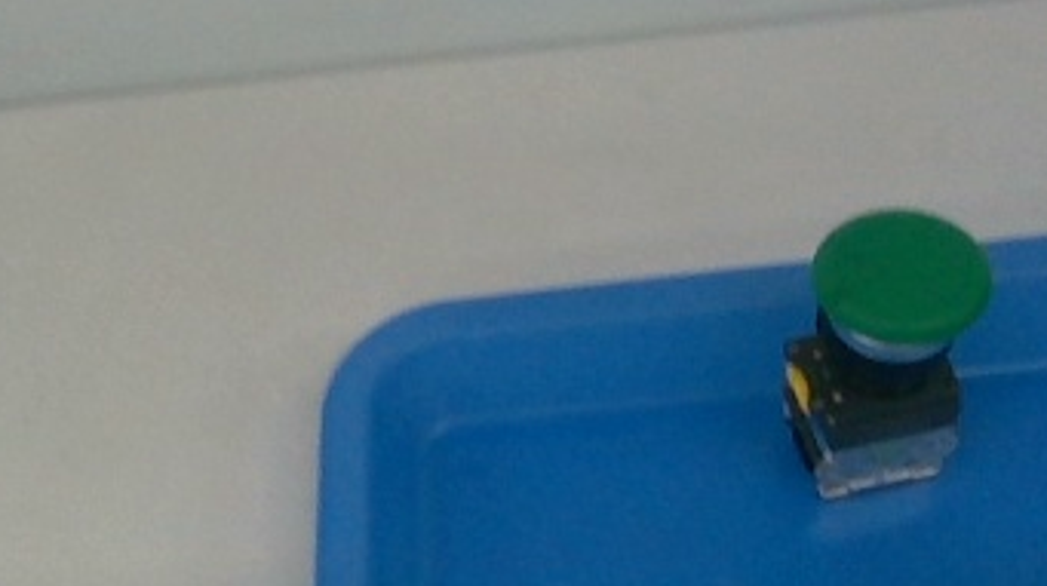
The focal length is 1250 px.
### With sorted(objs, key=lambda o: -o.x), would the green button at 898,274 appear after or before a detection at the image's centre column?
before

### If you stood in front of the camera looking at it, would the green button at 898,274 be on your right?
no

